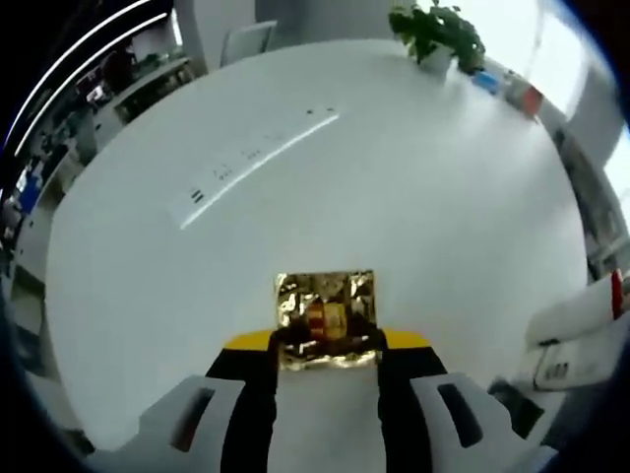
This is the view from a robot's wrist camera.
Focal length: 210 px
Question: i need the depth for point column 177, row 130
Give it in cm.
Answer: 29.0 cm

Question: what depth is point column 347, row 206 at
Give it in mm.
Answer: 196 mm

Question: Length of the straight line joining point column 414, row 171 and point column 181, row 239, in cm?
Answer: 26.7 cm

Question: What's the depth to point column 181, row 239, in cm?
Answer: 18.1 cm

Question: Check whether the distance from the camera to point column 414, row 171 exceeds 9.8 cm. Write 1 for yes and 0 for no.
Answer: 1

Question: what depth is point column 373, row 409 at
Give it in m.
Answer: 0.112 m

